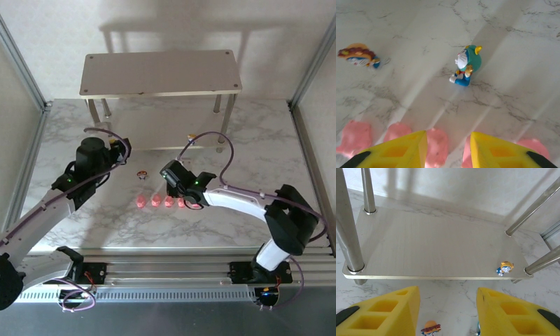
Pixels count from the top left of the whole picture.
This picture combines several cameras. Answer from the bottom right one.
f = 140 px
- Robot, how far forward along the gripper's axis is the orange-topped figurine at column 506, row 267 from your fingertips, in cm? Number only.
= 21.9
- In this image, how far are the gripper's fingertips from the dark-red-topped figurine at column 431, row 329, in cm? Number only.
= 20.5
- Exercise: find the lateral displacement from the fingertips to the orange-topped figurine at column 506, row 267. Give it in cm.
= right 14.7
